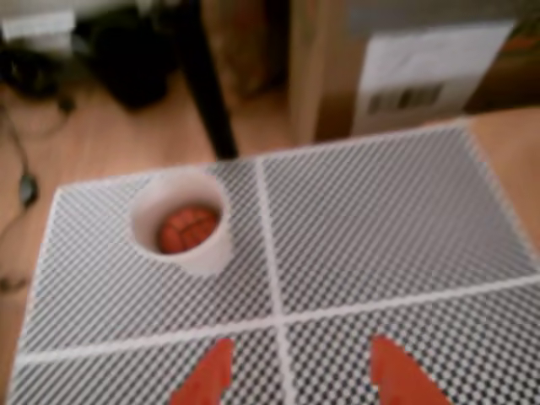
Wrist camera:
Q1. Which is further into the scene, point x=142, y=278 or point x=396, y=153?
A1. point x=396, y=153

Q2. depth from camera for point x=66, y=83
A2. 1.337 m

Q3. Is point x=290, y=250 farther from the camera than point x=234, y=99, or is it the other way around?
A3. point x=234, y=99

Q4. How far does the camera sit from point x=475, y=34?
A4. 0.454 m

